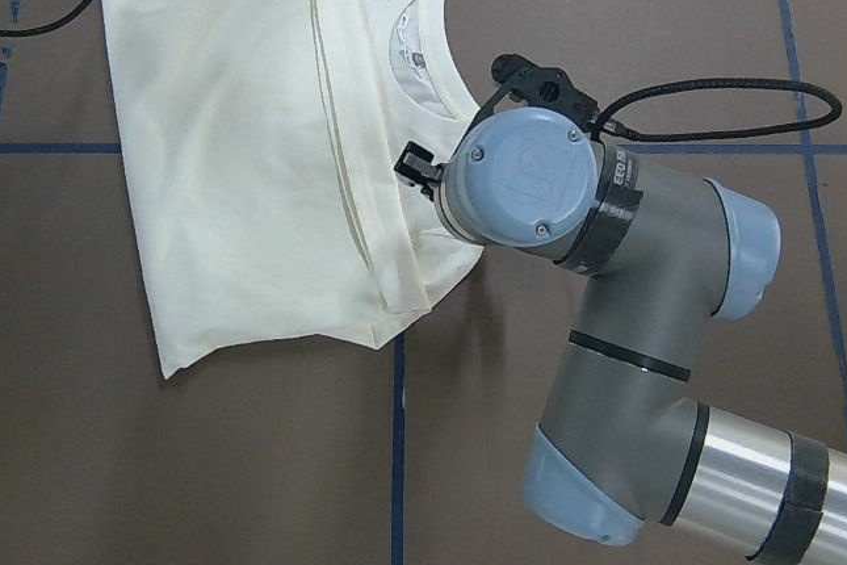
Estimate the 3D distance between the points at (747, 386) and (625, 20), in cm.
39.3
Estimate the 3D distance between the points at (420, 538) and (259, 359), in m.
0.211
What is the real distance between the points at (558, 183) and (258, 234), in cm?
41.8
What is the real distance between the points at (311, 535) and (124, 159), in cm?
40.0
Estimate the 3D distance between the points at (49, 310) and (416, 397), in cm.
34.3
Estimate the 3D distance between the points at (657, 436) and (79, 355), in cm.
53.4
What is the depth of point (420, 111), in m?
0.906
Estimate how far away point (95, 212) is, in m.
0.870
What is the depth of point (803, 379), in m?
0.821
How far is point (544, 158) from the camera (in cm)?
49.9
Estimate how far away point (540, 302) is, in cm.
84.8
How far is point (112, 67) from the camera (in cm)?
92.1
